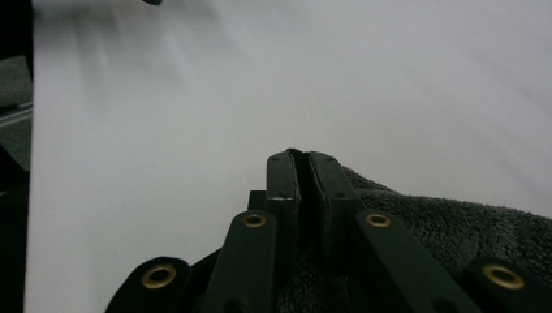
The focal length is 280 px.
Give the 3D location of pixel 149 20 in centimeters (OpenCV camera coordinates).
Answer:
(-12.3, -13.4, 27.4)

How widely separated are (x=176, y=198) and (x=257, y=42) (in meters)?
0.156

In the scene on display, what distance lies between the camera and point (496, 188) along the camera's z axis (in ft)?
0.533

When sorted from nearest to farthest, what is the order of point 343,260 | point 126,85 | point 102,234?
point 343,260 → point 102,234 → point 126,85

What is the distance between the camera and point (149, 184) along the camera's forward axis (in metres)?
0.171

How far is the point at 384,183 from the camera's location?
16.7 centimetres

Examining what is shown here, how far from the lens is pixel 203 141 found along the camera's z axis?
0.619 ft

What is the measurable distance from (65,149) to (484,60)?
320mm

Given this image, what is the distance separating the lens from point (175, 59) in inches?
9.40

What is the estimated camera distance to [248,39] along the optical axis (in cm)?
25.1

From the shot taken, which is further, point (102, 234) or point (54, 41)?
point (54, 41)

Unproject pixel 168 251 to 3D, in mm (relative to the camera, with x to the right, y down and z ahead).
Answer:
(-56, 49, 148)

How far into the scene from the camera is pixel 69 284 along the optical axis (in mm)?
140

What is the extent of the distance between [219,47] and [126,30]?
3.81 inches

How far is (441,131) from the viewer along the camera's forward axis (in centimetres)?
18.7

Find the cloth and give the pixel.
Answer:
(455, 221)

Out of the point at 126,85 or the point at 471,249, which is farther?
the point at 126,85

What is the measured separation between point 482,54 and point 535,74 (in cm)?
3.9
